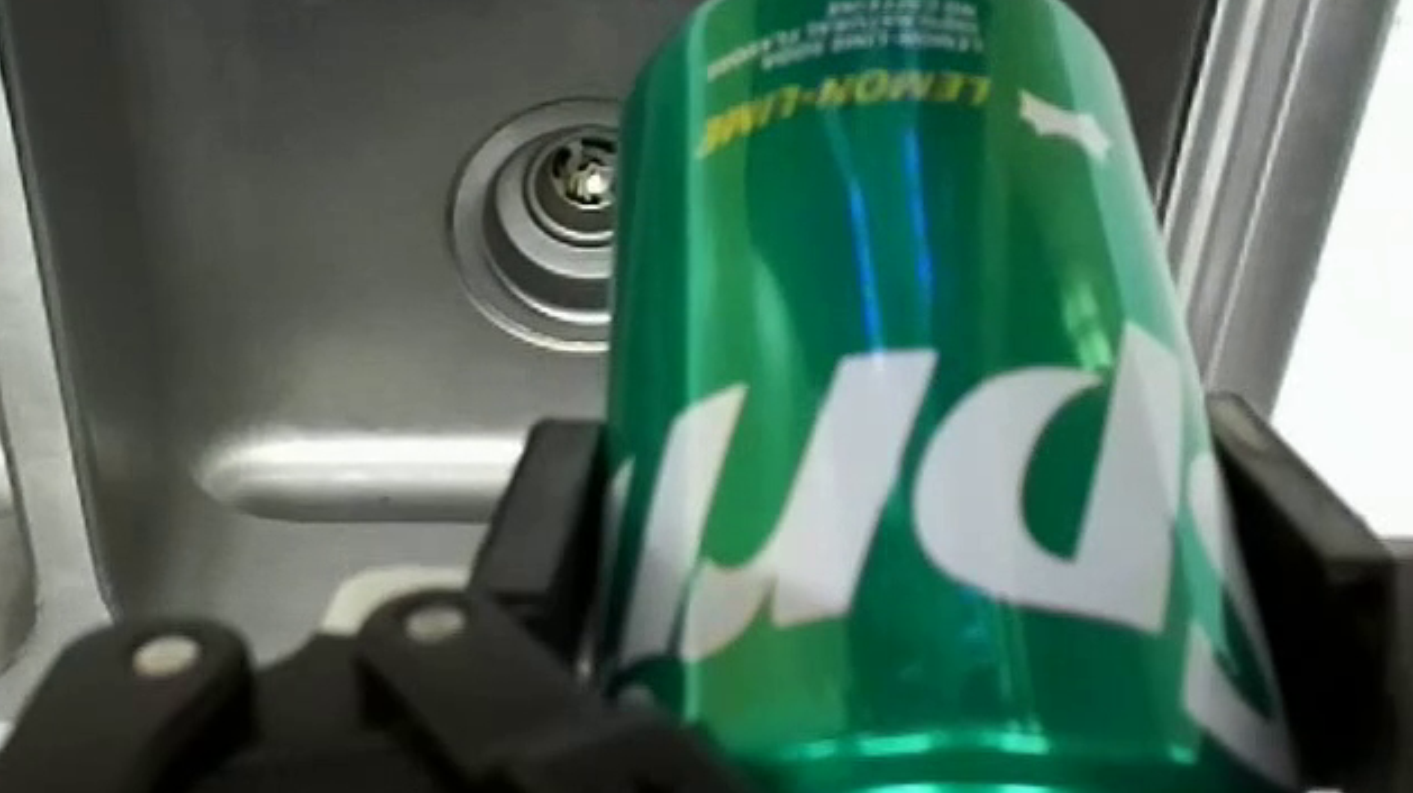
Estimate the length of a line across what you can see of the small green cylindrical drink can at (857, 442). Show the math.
Physical span ~ 5.2 cm
Edge pixels: (613, 503), (1190, 360)
Span in the image = sqrt((1190 - 613)**2 + (503 - 360)**2) = 594 px
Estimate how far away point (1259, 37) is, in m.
0.487
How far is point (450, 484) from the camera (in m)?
0.694
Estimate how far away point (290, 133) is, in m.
0.634
